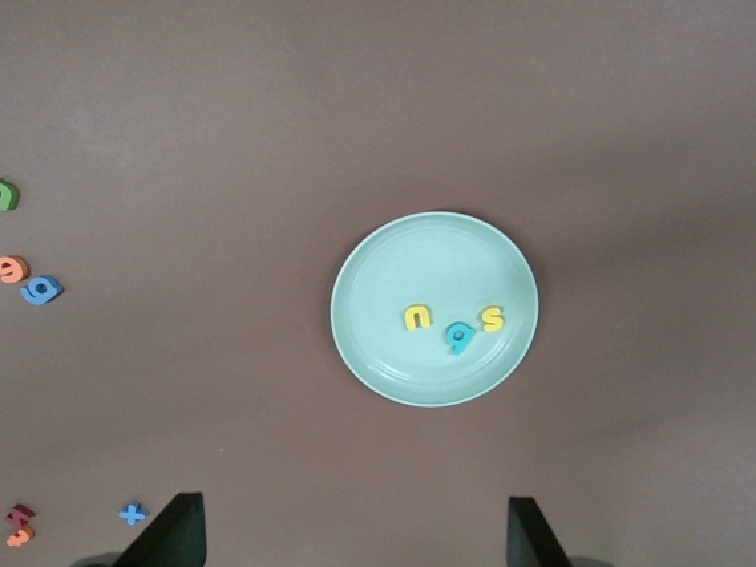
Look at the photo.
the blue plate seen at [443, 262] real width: 196 mm
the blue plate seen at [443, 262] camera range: 492 mm
